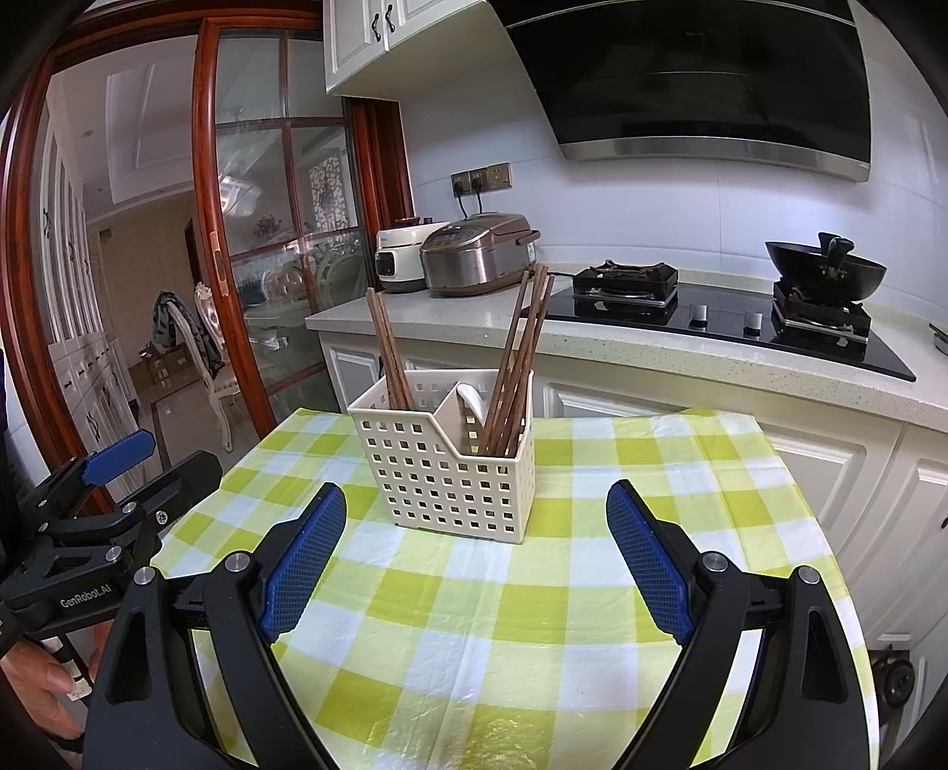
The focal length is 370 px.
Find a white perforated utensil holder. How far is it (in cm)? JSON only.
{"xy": [429, 474], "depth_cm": 31.3}
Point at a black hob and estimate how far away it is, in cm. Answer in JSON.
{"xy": [726, 305], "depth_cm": 61.8}
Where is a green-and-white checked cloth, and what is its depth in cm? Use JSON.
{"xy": [429, 651], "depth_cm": 23.3}
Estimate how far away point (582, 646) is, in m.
0.220
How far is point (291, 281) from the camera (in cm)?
118.8
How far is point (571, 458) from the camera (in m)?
0.437
